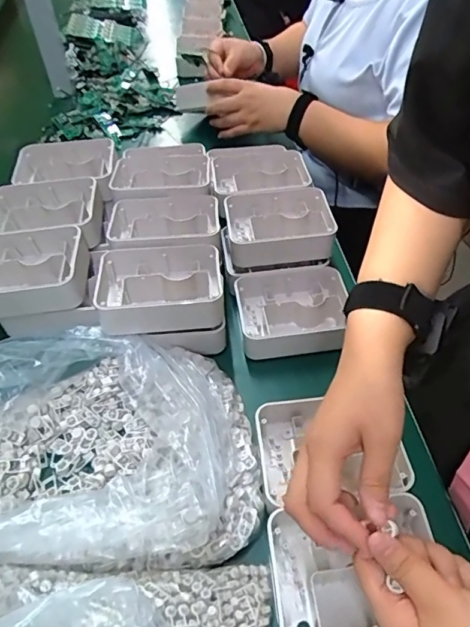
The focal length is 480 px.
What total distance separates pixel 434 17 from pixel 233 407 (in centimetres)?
34.5

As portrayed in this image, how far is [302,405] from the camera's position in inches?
17.81

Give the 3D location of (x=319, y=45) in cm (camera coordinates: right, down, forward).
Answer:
(14.6, -46.2, 81.5)

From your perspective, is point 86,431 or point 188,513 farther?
point 86,431

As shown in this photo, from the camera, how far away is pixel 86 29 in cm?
102.2

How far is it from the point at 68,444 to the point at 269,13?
158.8cm

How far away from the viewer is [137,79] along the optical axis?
915 millimetres

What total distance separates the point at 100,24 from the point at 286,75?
1.466 ft

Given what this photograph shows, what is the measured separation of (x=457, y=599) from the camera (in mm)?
249

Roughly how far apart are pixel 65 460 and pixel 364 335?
0.991ft

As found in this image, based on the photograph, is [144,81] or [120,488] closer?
[120,488]

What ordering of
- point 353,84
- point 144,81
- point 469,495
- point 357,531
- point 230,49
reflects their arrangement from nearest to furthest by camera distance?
1. point 357,531
2. point 469,495
3. point 353,84
4. point 230,49
5. point 144,81

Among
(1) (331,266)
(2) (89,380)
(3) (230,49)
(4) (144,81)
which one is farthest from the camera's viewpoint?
(4) (144,81)

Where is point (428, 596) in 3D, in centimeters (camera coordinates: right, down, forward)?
(10.4, 15.1, 25.0)

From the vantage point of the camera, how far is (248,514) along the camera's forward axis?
0.40m

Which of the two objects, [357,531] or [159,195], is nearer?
[357,531]

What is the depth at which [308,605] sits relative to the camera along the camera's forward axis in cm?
36.7

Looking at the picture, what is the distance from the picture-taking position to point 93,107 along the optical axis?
2.857 ft

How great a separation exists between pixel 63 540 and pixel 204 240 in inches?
12.60

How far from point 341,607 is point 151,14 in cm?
146.7

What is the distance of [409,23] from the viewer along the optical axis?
2.118ft

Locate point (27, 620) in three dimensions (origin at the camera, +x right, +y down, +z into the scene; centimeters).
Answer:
(-11.5, 17.1, 27.4)

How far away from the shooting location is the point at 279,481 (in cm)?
43.4
